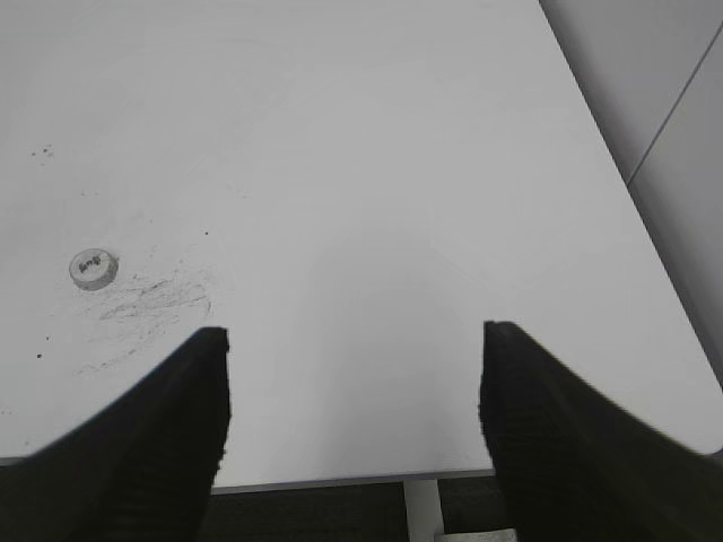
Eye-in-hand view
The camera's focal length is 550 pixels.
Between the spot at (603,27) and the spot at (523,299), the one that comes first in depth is the spot at (523,299).
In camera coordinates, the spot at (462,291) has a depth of 16.1 inches.
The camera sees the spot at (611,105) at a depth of 22.2 inches.
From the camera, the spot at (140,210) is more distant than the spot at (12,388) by 3.6 inches.
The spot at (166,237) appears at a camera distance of 16.9 inches.
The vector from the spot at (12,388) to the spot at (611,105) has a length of 22.3 inches.
